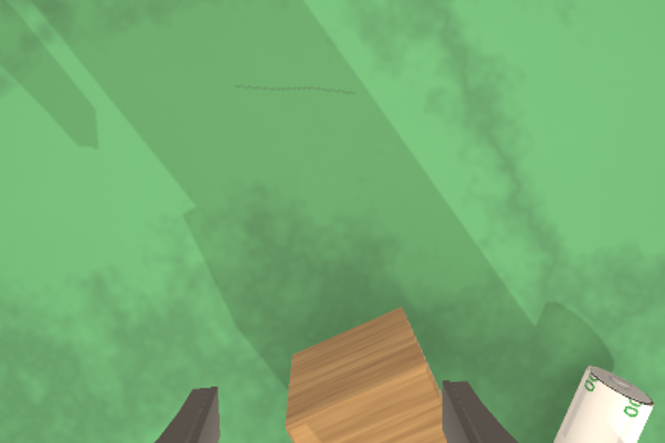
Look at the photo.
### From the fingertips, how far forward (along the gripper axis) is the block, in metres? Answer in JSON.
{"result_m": 0.013}

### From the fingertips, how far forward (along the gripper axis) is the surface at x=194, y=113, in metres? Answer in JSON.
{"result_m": 0.049}

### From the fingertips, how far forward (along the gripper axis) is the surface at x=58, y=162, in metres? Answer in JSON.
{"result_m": 0.048}

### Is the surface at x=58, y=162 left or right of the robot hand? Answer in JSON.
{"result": "left"}

